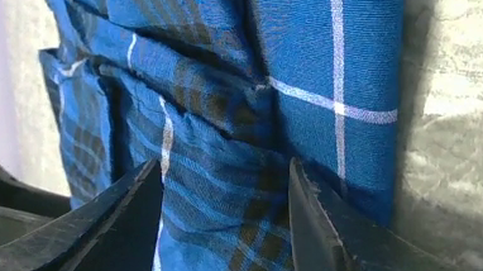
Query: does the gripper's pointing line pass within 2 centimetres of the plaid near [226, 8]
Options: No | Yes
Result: No
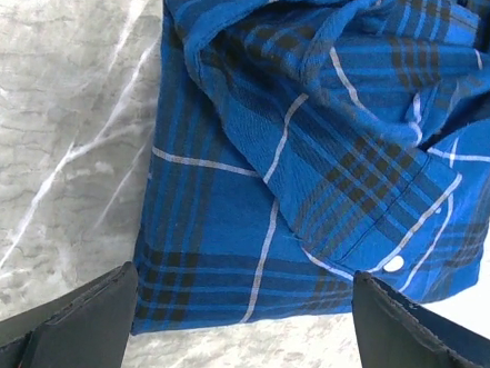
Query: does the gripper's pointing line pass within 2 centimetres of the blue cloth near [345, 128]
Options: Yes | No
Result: No
